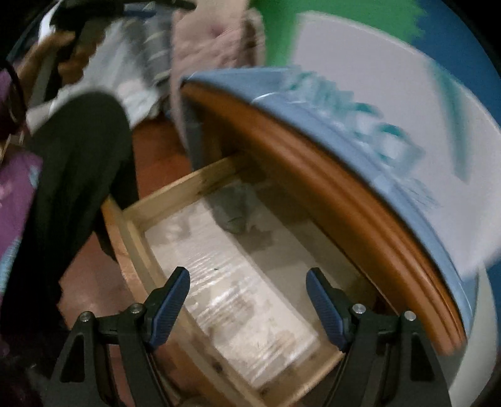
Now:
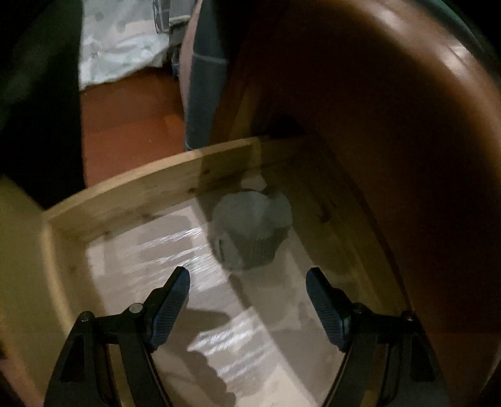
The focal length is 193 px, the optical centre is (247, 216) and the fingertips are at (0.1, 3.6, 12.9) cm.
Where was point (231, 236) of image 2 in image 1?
[225, 213]
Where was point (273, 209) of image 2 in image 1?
[249, 195]
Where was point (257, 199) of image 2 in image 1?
[236, 191]
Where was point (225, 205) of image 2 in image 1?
[219, 198]
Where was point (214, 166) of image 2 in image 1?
[208, 177]
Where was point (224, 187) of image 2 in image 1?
[217, 189]
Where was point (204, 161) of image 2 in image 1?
[201, 175]
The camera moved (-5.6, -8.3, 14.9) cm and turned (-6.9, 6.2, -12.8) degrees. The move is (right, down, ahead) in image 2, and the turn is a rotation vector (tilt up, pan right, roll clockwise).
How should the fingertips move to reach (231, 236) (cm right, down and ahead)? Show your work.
Same point in image 1: (225, 213)
Lens distortion: small
Without the rotation = (225, 213) rotated by (6.9, -6.2, 12.8) degrees = (207, 182)
Shift in y = 182 - 236 = -54 px
Pixels from centre = 182 - 216 = -34 px
Depth = (focal length * move down - pixels from centre * move ahead) / shift = (193 * (-8.3) - (-34) * 14.9) / (-54) = (-1601.9 - (-506.6)) / (-54) = -1095.3 / (-54) = 20.3 cm
Right of the camera = (x - centre x) * depth / focal length = (231 - 247) * 20.3 / 193 = -1.7 cm
Down from the camera = (y - centre y) * depth / focal length = (236 - 216) * 20.3 / 193 = 2.1 cm
From the fingertips = (right, down, depth) - fingertips = (-1.7, 2.1, 20.3) - (0.1, 3.6, 12.9) = (-1.8, -1.5, 7.4) cm
Is that point where the fingertips would close? no
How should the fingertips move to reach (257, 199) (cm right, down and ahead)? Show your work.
Same point in image 1: (236, 191)
Lens distortion: small
Without the rotation = (236, 191) rotated by (6.9, -6.2, 12.8) degrees = (223, 162)
Shift in y = 162 - 199 = -37 px
Pixels from centre = 162 - 216 = -54 px
Depth = (focal length * move down - pixels from centre * move ahead) / shift = (193 * (-8.3) - (-54) * 14.9) / (-37) = (-1601.9 - (-804.6)) / (-37) = -797.3 / (-37) = 21.5 cm
Right of the camera = (x - centre x) * depth / focal length = (257 - 247) * 21.5 / 193 = 1.1 cm
Down from the camera = (y - centre y) * depth / focal length = (199 - 216) * 21.5 / 193 = -1.9 cm
From the fingertips = (right, down, depth) - fingertips = (1.1, -1.9, 21.5) - (0.1, 3.6, 12.9) = (1.0, -5.5, 8.6) cm
Is that point where the fingertips would close? no
